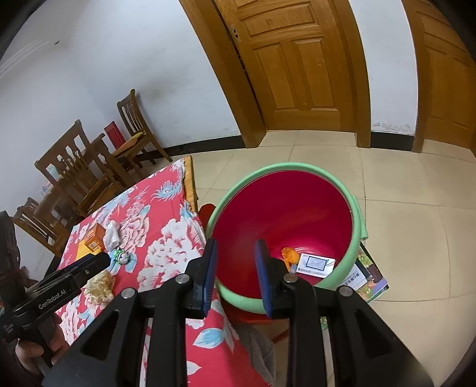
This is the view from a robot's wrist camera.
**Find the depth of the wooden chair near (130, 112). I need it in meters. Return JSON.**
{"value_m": 1.576}

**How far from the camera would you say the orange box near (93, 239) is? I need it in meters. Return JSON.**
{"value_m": 0.298}

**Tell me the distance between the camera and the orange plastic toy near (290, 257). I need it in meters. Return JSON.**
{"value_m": 0.437}

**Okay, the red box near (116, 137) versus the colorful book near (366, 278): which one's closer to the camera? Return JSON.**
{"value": "colorful book"}

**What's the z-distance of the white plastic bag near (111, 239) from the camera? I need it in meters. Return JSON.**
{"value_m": 0.300}

